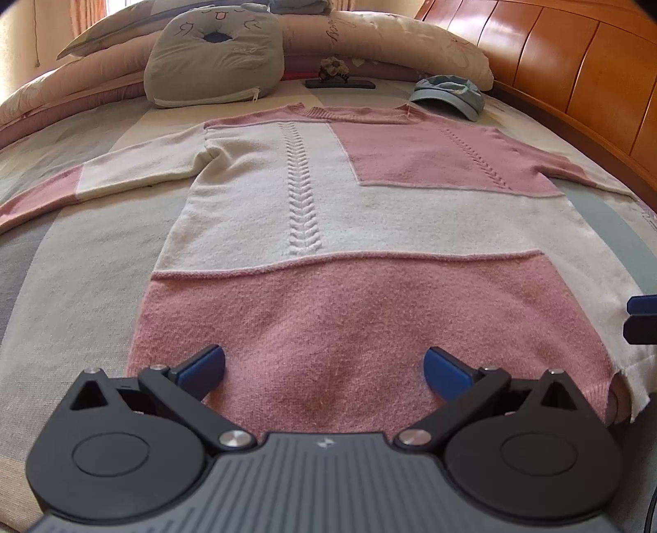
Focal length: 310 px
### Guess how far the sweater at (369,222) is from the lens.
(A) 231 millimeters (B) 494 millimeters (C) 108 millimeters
A

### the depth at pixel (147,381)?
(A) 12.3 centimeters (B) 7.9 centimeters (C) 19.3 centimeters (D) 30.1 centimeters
B

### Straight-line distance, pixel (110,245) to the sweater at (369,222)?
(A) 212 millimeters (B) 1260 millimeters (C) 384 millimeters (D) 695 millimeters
A

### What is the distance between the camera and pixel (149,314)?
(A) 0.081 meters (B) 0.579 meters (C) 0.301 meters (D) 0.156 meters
D

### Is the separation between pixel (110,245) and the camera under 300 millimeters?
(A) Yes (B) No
A

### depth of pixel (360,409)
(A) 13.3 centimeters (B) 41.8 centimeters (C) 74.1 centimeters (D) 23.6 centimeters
A

